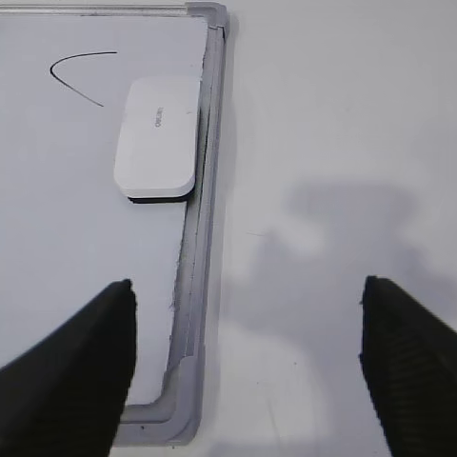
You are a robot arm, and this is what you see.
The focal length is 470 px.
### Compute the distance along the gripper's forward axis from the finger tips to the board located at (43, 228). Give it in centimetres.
22.5 centimetres or so.

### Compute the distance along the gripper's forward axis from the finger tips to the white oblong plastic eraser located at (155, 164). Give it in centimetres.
24.1 centimetres or so.

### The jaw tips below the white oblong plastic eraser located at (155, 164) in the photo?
Yes.

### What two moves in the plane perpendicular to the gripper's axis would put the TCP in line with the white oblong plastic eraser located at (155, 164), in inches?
The gripper should go 2.6 inches to the left and 1.6 inches down.

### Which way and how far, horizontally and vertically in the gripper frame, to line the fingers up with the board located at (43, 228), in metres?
Aligning the claw with the board located at (43, 228) in the end effector's frame takes 0.151 metres to the left and 0.087 metres down.

